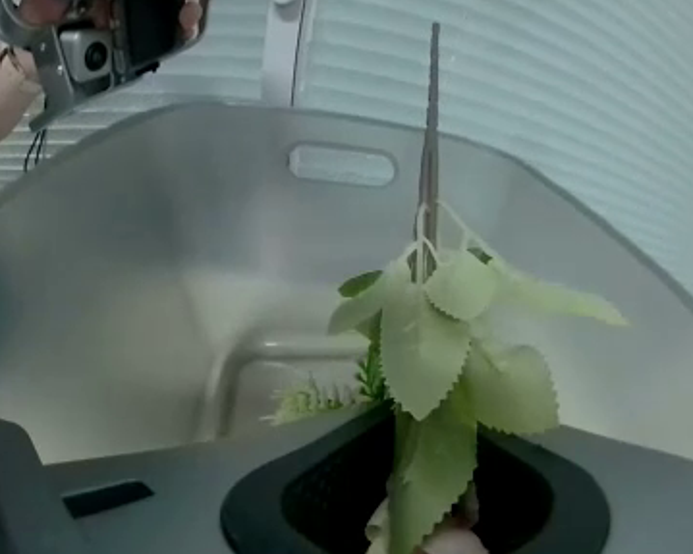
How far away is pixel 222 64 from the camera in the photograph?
0.274 metres

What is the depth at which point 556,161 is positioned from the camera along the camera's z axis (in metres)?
0.302

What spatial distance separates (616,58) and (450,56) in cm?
22.2

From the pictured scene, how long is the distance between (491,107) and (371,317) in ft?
1.019

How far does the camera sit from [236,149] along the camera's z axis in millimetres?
205

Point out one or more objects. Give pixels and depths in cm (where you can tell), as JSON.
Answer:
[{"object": "leafy flower sprig", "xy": [448, 338], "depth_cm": 8.5}, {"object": "basket", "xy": [172, 244]}]

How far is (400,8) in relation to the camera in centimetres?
22.3

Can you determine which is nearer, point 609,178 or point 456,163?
point 456,163

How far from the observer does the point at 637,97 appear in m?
0.218

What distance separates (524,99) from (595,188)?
18.9 cm

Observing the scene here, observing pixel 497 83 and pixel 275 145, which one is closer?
pixel 275 145

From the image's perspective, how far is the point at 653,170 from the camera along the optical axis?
276 mm

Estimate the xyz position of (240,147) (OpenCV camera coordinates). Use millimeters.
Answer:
(-80, -92, 204)

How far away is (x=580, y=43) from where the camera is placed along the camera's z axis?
0.202m

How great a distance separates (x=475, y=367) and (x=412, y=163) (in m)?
0.177

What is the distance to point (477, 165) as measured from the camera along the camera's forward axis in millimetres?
198

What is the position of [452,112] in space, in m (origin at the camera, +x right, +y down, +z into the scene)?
(0.114, -0.189, 0.287)
